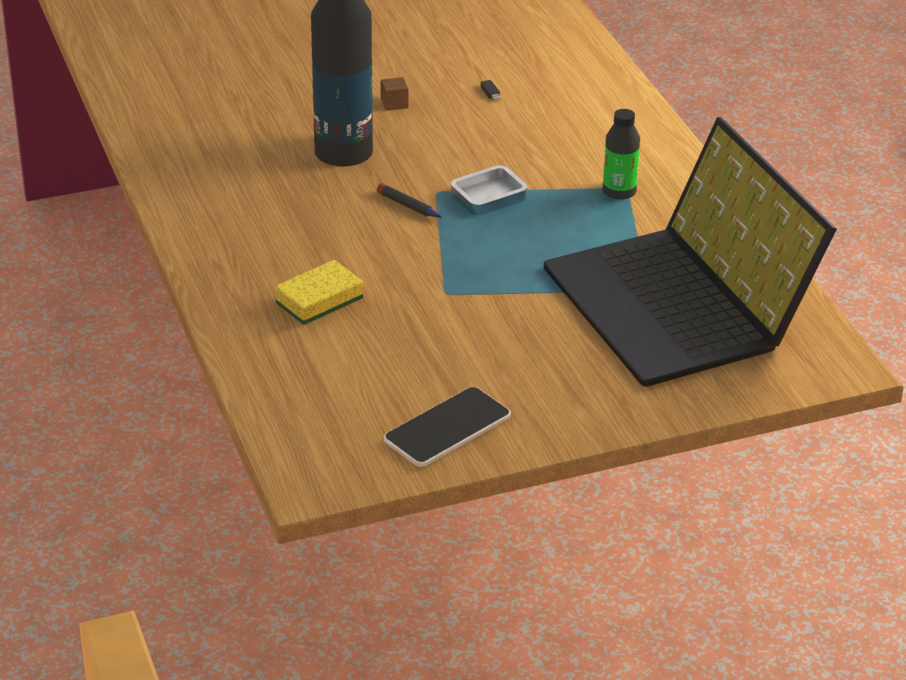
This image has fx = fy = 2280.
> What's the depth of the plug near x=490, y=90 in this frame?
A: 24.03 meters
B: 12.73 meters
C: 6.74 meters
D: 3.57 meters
D
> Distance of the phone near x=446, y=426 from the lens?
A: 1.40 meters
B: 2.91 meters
B
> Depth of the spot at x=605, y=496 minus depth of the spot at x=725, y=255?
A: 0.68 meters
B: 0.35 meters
A
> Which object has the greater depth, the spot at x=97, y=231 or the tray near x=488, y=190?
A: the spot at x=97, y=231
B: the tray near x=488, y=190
A
